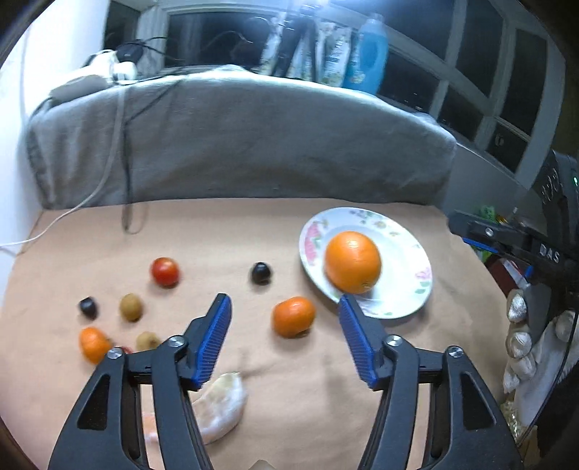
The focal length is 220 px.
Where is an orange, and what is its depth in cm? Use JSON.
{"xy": [353, 263], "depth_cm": 21.0}
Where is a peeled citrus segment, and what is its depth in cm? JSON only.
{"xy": [218, 410], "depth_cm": 12.3}
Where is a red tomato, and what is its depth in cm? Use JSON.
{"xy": [163, 268], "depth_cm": 20.4}
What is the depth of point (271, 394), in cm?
15.6
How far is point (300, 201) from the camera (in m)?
0.367
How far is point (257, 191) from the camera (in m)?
0.349
